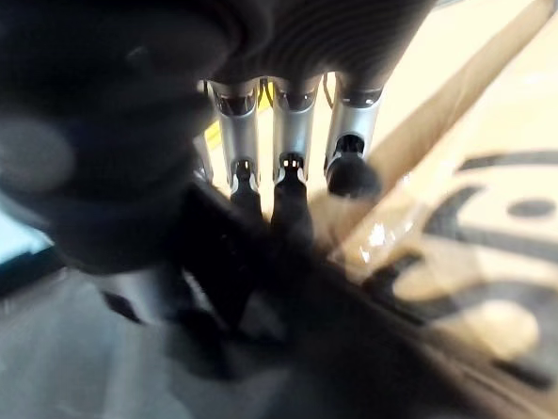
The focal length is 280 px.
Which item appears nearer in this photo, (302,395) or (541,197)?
(302,395)

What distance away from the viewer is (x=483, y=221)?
0.096 meters

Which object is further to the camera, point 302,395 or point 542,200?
point 542,200

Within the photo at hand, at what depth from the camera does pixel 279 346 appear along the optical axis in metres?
0.077

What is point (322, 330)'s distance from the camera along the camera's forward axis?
76mm

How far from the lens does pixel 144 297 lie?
0.260 ft

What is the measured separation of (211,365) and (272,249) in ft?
0.125

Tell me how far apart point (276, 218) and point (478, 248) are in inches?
2.29

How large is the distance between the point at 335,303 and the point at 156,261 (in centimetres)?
5.0

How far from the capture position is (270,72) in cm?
5.9

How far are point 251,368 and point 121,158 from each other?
0.203ft

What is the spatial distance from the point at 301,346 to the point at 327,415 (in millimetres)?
16

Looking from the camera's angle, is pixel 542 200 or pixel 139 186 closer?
pixel 139 186

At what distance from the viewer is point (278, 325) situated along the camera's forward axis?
8.0 cm

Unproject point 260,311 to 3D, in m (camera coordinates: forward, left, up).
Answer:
(0.084, 0.006, -0.030)

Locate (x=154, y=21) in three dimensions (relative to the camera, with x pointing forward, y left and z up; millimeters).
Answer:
(37, 16, 24)

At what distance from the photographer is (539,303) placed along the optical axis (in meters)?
0.061

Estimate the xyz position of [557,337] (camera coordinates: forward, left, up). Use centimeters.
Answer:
(6.2, -5.9, -2.7)

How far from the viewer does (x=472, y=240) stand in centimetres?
8.5

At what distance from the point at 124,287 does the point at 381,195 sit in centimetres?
9.0

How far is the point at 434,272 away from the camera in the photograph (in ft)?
0.256
